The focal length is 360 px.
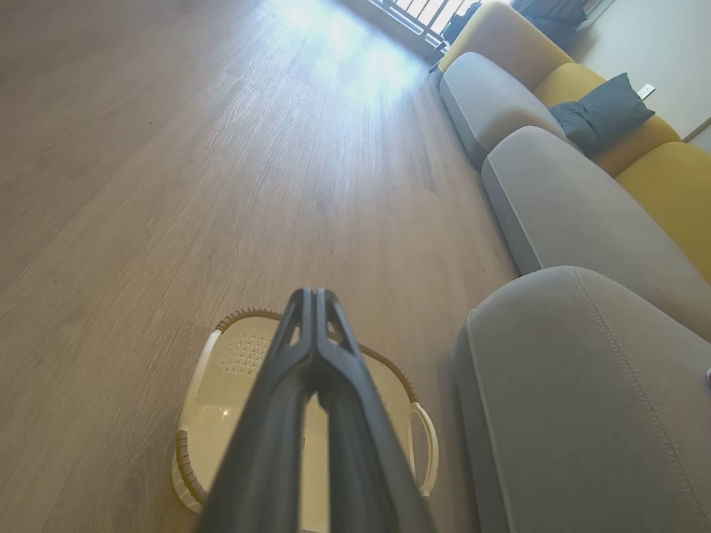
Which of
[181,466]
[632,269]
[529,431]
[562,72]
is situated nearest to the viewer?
[181,466]

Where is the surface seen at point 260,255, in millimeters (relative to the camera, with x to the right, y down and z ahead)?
(-195, -22, 729)

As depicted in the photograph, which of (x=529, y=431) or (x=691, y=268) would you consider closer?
(x=529, y=431)

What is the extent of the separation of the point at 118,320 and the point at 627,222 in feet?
4.342

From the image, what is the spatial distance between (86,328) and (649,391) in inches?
29.34

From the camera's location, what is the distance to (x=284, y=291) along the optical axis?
2.316 feet

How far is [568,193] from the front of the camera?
1.243 m

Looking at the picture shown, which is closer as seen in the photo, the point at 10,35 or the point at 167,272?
the point at 167,272

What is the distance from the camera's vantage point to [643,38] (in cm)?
230.0

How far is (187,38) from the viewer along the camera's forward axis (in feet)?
3.701

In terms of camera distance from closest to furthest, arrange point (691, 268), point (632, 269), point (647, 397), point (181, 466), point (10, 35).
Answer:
point (181, 466), point (647, 397), point (10, 35), point (632, 269), point (691, 268)

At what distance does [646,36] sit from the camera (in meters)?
2.281

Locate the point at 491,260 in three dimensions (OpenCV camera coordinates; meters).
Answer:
(0.472, -0.023, 1.315)

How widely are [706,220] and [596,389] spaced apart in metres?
1.302

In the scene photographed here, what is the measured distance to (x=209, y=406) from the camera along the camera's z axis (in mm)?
485

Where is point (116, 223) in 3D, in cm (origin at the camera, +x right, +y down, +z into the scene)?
(-41.5, -7.5, 59.3)

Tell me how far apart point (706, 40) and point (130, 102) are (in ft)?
9.132

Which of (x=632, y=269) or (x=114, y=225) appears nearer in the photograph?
(x=114, y=225)

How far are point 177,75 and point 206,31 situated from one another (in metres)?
0.423

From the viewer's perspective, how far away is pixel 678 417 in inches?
17.93

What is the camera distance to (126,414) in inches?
17.20

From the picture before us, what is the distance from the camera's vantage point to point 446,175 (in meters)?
1.600

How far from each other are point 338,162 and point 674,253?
3.538 ft
